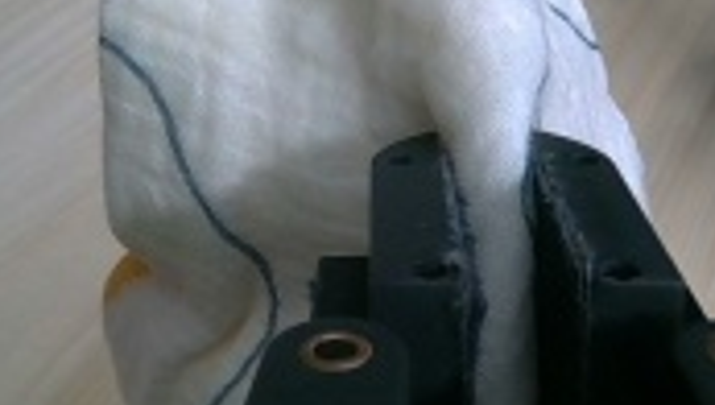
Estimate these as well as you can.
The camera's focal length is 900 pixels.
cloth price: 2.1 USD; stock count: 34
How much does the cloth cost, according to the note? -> 2.1 USD
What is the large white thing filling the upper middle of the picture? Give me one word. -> Cloth
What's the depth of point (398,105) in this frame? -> 110 millimeters
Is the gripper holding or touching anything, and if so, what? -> A fold of white cloth
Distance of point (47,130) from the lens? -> 267 millimeters
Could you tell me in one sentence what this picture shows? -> A black gripper has a fold of white fabric with thin dark blue lines between its jaws, above a pale, wood-like surface.
